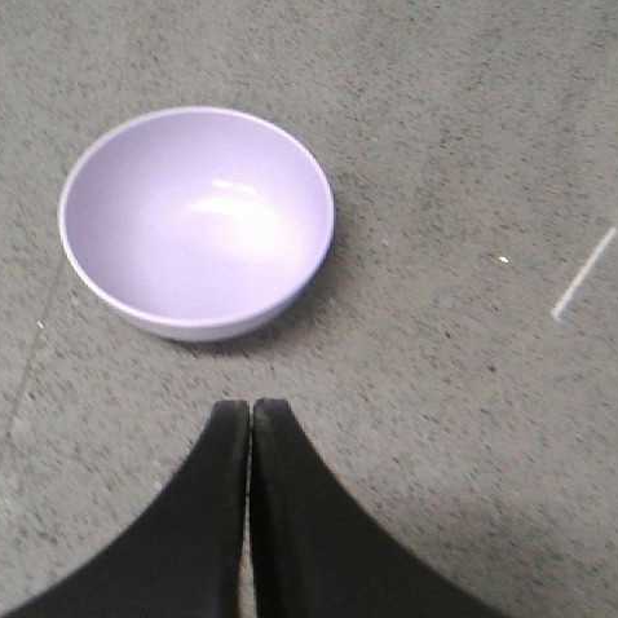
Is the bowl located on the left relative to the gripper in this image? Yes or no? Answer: Yes
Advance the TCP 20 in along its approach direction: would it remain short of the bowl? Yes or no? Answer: No
